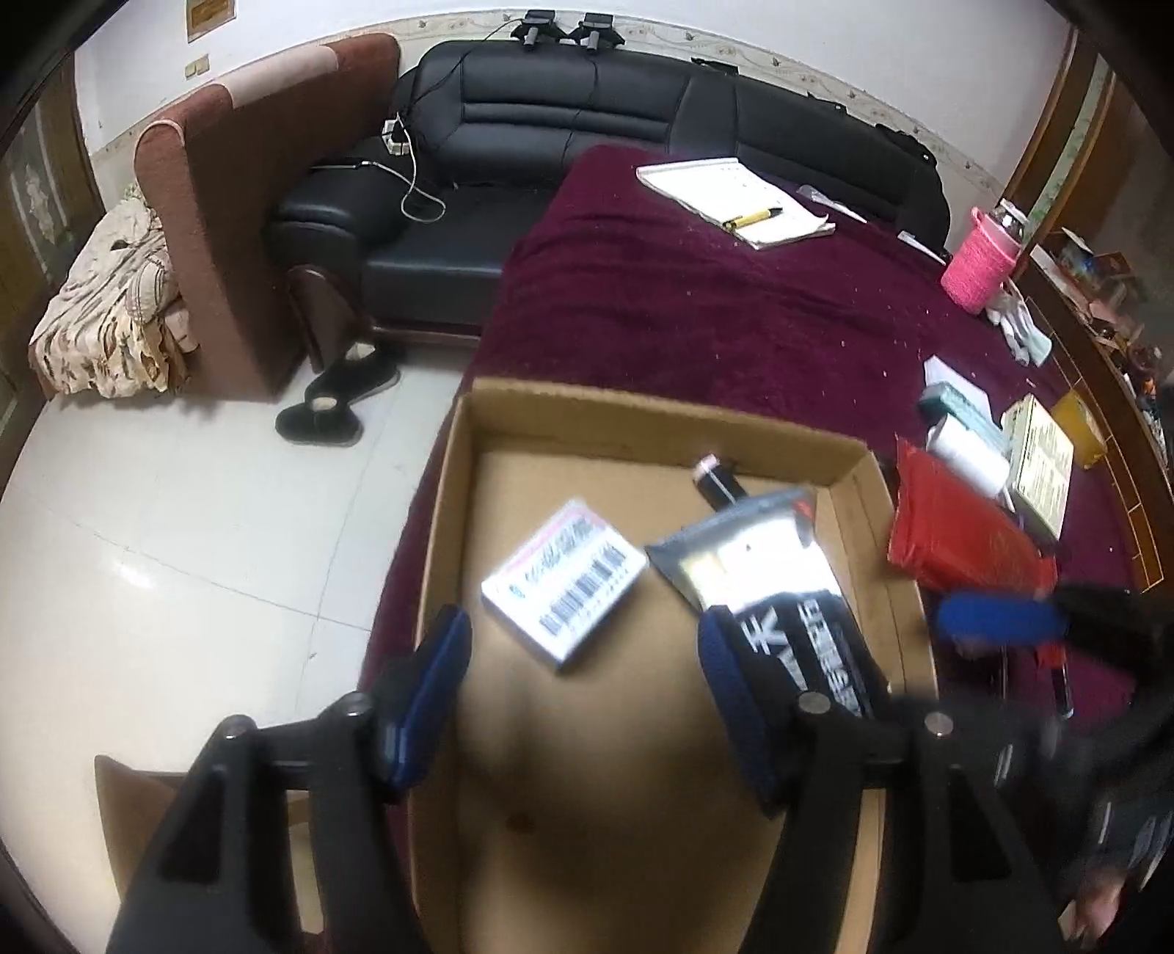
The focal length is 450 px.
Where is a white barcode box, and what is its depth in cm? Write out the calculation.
Position in the image: (566, 580)
Edges: (528, 540), (605, 614)
Span in the image = sqrt((605 - 528)^2 + (614 - 540)^2) = 107 px
Actual span ≈ 3.4 cm
Distance = focal length * actual span / span in the image = 450 * 3.4 / 107 = 14.3 cm
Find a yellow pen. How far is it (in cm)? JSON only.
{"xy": [753, 219], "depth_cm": 39.2}
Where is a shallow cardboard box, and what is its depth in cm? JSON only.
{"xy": [588, 434], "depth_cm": 19.5}
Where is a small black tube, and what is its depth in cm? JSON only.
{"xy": [716, 481], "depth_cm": 20.1}
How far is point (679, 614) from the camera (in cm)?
17.9
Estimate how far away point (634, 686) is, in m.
0.161
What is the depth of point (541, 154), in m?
1.008
